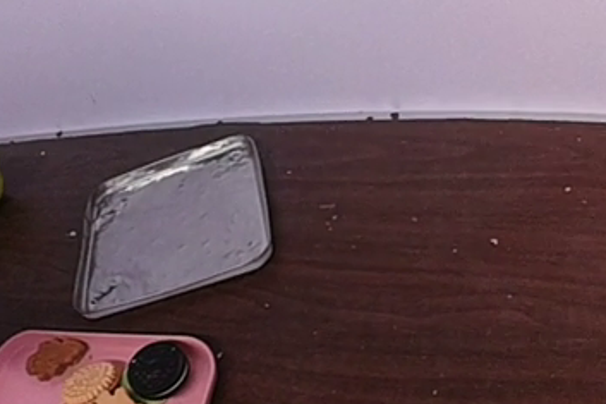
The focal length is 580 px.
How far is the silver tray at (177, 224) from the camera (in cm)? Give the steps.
Real size ~ 18.9 cm
Edge pixels: (81, 254), (265, 196)
Size in the image = sqrt((265 - 81)**2 + (254 - 196)**2) = 193 px
Depth = focal length * real size / size in the image = 580 * 18.9 / 193 = 56.8 cm
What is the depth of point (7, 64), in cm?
71.5
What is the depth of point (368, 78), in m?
0.58
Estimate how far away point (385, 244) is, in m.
0.46
